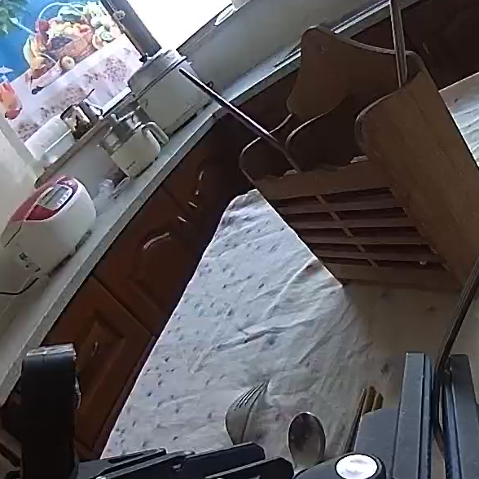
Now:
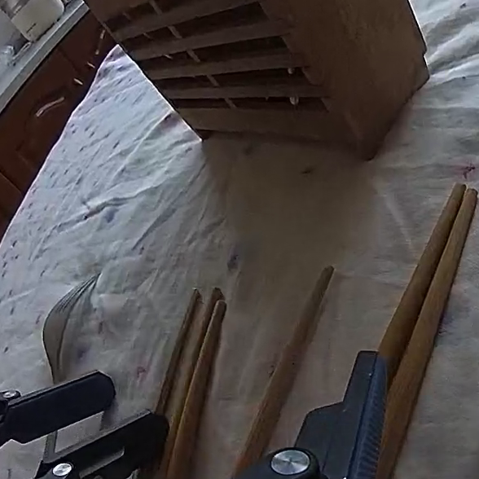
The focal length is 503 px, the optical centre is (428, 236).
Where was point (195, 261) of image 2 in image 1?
[356, 370]
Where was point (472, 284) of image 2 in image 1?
out of view
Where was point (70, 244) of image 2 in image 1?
[234, 361]
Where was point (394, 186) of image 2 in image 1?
out of view
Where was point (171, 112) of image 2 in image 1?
[312, 263]
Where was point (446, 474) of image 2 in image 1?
out of view
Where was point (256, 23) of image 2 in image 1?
[398, 218]
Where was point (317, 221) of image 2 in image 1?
[442, 340]
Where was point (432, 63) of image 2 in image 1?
out of view
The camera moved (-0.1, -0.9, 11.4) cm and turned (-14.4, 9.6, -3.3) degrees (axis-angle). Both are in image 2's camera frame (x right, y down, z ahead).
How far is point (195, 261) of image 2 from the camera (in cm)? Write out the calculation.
Match in image 1: (356, 370)
Lens distortion: too large to triangulate
Depth by eye ≈ 20.9 cm
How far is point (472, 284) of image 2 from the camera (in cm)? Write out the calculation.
Match in image 1: out of view, so can't triangulate
Depth by eye ≈ 15.3 cm
